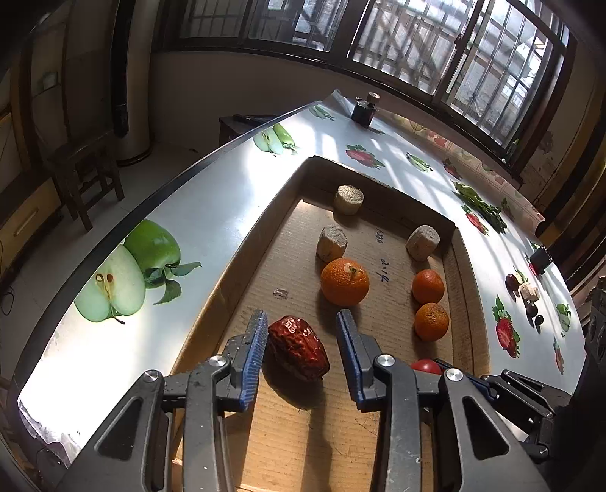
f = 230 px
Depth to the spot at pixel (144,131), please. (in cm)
126.8 cm
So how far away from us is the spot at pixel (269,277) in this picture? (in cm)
17.3 cm
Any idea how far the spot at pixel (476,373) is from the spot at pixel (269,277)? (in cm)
19.1 cm
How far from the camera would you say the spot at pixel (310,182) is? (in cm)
25.4 cm
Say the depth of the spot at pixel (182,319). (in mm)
133 mm
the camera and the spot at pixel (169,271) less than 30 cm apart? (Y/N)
Y
